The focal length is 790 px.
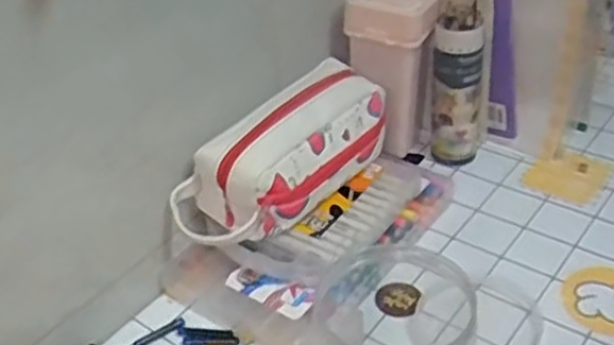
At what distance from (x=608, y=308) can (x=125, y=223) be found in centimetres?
42.0

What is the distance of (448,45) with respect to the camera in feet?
2.580

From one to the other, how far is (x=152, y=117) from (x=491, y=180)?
375 millimetres

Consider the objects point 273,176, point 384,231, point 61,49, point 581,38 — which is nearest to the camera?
point 61,49

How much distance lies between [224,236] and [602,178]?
409 millimetres

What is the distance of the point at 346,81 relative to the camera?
2.361ft

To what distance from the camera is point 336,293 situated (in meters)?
0.673

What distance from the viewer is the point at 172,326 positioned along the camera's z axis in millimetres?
677

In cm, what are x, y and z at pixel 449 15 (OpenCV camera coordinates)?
(14.5, -15.9, 79.6)

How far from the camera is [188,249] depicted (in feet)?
2.326

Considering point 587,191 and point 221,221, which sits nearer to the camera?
point 221,221

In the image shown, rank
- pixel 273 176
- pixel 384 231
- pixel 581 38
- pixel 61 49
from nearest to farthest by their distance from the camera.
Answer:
pixel 61 49
pixel 273 176
pixel 384 231
pixel 581 38

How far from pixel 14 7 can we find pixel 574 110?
61.6 centimetres

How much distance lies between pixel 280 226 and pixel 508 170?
0.976 feet

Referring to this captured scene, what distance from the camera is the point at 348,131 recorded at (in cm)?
71.4

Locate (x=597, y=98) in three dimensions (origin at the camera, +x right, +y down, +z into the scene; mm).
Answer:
(348, -89, 947)

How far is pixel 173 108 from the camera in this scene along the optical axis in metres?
0.668

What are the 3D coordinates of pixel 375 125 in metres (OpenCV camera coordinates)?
(0.064, -0.044, 0.741)

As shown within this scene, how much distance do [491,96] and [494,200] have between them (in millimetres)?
125

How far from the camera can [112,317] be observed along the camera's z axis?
0.680 metres

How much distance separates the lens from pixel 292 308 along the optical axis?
648 millimetres

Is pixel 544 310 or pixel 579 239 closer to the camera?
pixel 544 310

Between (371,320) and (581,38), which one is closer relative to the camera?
(371,320)
